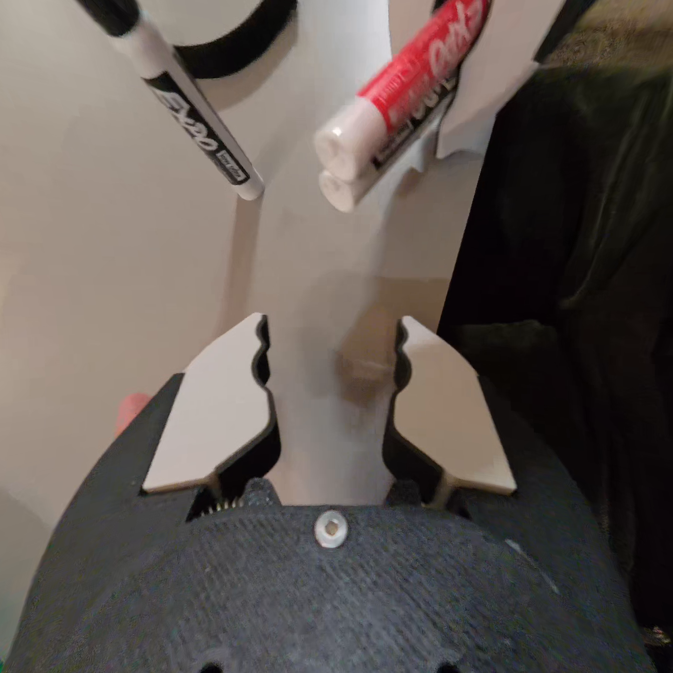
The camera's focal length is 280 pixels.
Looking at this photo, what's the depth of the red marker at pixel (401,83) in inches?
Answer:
3.7
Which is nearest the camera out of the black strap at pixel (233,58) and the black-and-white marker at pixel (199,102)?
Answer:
black-and-white marker
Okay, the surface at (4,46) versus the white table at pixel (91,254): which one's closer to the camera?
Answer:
white table at pixel (91,254)
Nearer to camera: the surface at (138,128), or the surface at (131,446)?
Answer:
surface at (131,446)
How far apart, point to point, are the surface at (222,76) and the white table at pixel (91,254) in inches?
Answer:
6.3
